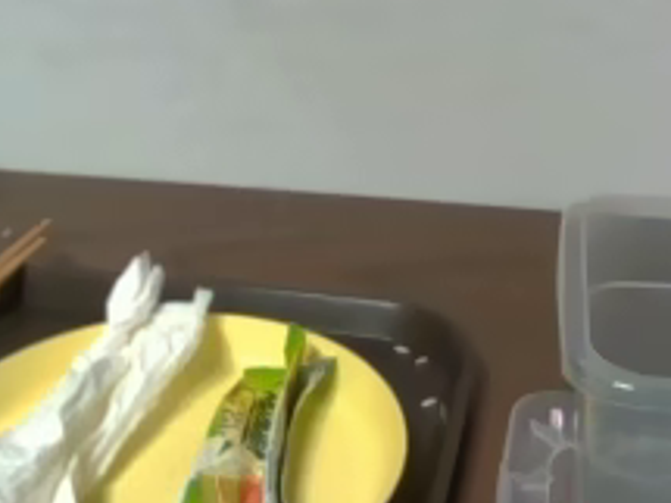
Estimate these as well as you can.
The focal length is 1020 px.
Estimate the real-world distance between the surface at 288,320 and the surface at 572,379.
about 24.0 cm
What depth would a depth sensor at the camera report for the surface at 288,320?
about 49.3 cm
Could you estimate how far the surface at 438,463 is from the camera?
about 38.6 cm
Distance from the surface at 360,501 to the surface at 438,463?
about 4.4 cm
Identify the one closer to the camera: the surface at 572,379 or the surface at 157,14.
the surface at 572,379
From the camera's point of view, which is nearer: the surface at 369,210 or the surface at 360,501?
the surface at 360,501
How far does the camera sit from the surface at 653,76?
about 57.0 cm
